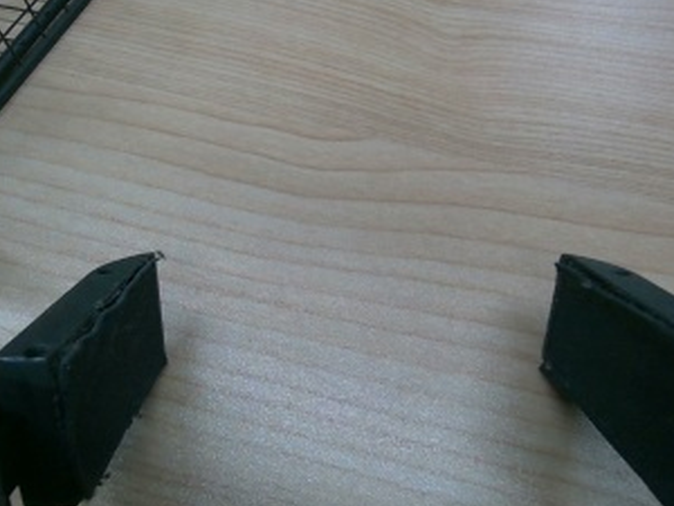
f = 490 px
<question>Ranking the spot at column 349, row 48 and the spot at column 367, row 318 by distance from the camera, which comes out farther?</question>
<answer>The spot at column 349, row 48</answer>
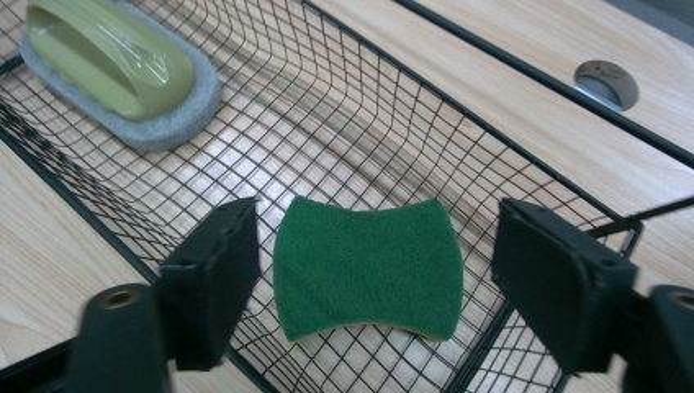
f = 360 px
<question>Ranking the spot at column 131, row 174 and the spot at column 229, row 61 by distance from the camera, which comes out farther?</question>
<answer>The spot at column 229, row 61</answer>
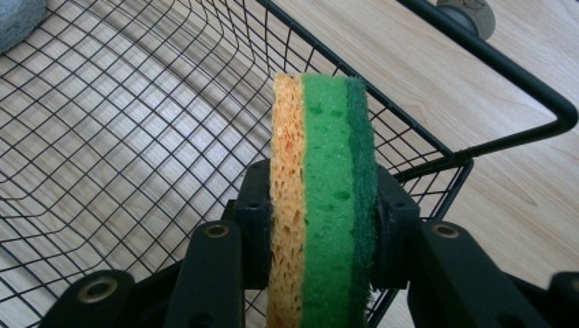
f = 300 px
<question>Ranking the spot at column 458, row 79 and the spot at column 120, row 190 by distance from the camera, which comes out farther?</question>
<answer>The spot at column 458, row 79</answer>
